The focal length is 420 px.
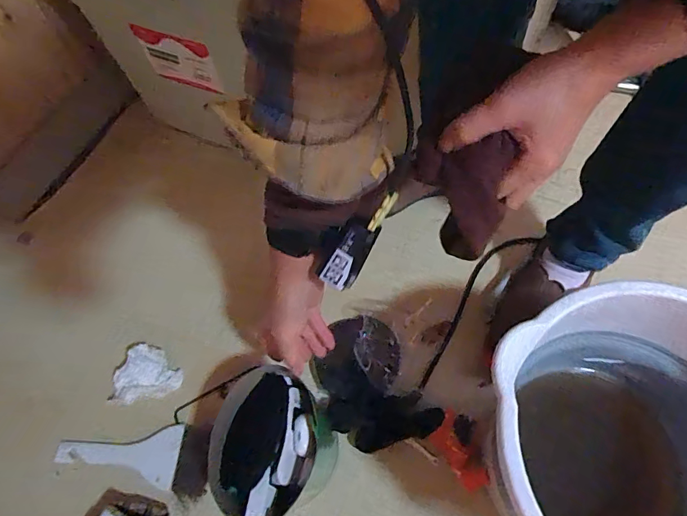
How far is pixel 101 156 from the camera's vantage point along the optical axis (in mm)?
818

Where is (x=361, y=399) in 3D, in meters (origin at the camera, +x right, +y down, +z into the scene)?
(0.024, 0.179, 0.530)

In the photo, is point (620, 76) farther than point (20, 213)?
No

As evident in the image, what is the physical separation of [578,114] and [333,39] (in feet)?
0.566

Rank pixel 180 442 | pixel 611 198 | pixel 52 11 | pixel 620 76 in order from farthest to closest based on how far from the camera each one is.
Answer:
pixel 52 11 > pixel 180 442 > pixel 611 198 > pixel 620 76

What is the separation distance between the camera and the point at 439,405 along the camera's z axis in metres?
0.539

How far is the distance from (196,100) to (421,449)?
0.730 meters

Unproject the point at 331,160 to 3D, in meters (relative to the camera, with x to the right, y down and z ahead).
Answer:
(-0.008, -0.067, 0.295)

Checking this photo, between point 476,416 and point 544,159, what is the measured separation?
0.358 m

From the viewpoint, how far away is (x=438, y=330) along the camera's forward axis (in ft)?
1.954

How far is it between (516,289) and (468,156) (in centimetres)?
35.9

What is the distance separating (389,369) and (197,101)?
2.058 ft

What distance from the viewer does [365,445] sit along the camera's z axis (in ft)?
1.679

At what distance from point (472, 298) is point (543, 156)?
0.348 meters

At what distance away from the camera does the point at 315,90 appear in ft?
0.870

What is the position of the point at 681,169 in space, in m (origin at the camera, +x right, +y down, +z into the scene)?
(0.308, -0.081, 0.367)

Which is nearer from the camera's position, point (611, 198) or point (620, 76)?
point (620, 76)

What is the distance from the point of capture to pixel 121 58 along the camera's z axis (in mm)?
718

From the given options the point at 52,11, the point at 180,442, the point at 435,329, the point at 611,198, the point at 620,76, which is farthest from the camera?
the point at 52,11

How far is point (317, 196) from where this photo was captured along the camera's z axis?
308 mm

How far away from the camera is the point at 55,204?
2.507 ft

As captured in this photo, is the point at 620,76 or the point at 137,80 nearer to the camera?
the point at 620,76

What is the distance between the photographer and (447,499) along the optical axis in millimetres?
494
